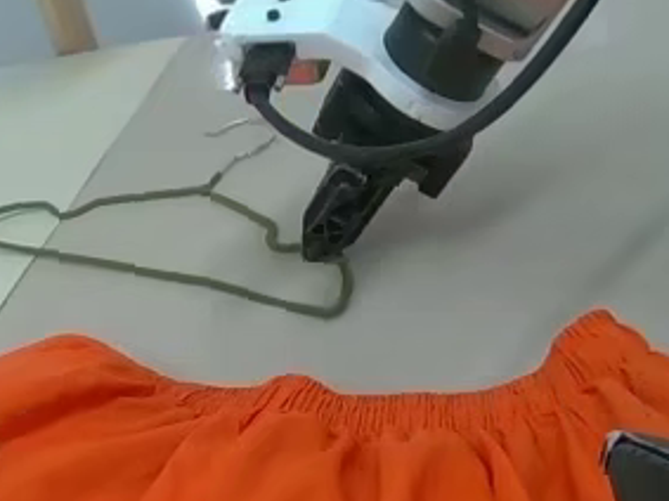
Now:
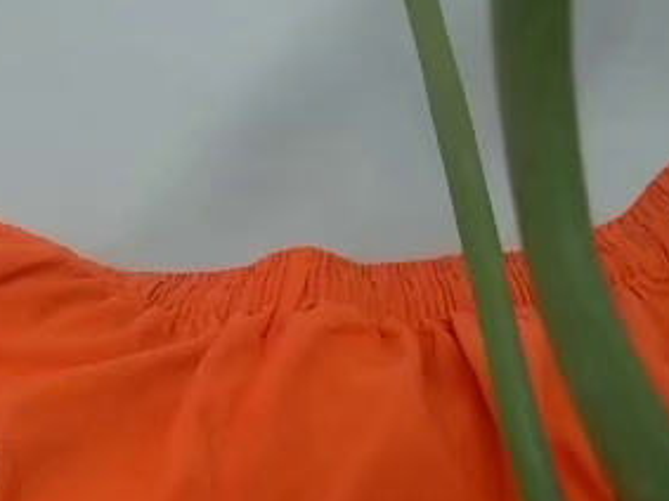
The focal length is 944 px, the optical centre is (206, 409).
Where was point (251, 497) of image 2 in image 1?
out of view
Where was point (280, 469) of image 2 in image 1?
out of view
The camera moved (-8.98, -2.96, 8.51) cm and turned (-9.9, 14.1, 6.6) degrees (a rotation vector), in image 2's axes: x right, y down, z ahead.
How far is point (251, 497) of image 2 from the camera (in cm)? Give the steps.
In image 1: out of view, so can't triangulate
Depth ≈ 23.3 cm
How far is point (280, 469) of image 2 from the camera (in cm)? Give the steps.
In image 1: out of view, so can't triangulate
Depth ≈ 23.5 cm
